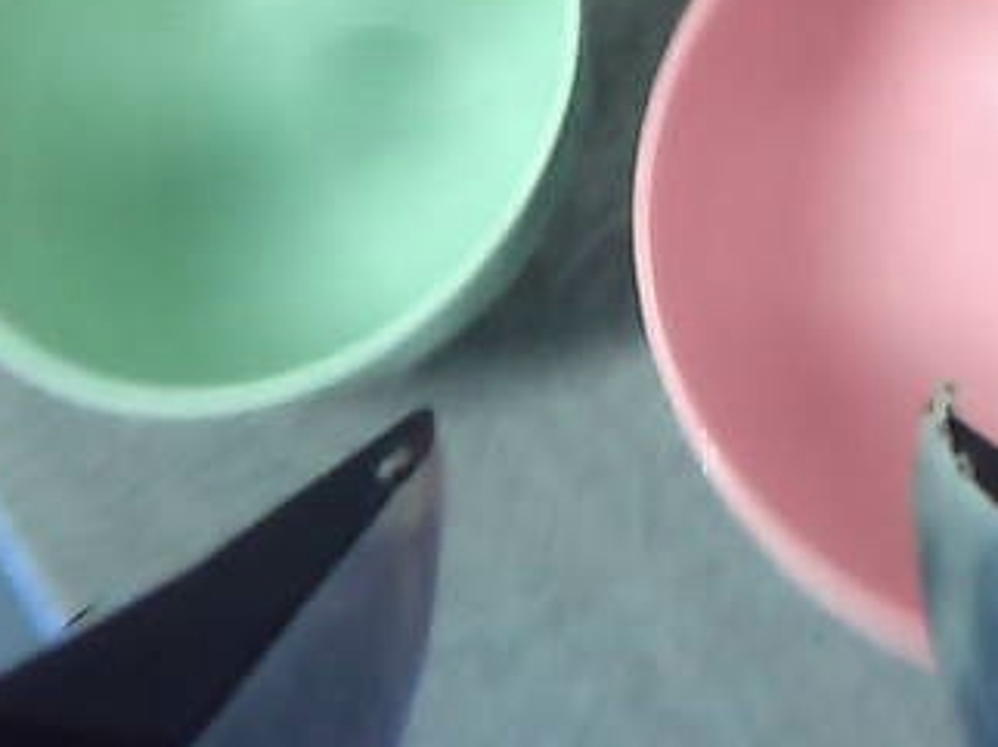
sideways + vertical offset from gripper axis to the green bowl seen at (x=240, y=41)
Left: 11.1 centimetres, then down: 2.4 centimetres.
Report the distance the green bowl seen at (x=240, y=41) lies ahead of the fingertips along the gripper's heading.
About 22.6 centimetres.
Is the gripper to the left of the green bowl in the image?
no
